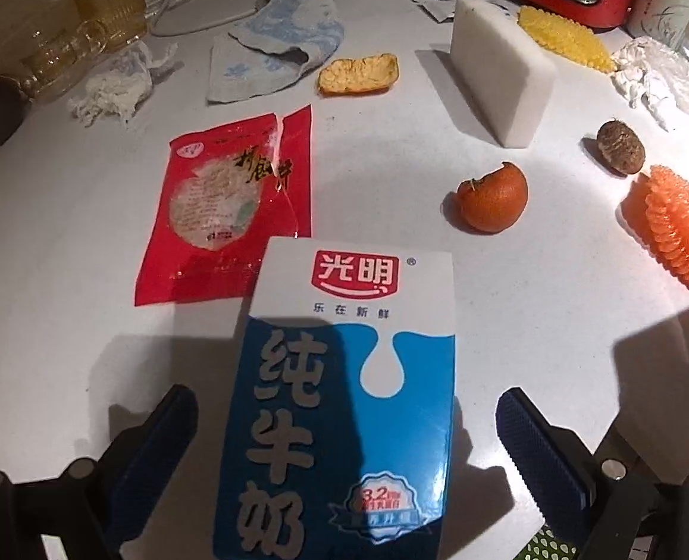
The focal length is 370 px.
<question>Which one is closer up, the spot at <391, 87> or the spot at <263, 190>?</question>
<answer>The spot at <263, 190></answer>
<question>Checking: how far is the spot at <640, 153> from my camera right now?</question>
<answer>6.4 inches</answer>
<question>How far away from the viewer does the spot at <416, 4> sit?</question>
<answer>11.4 inches</answer>
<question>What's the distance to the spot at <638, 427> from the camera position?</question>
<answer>4.7 inches</answer>
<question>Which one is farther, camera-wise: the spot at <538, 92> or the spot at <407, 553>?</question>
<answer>The spot at <538, 92></answer>
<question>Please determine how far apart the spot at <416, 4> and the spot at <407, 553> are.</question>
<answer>16.3 inches</answer>
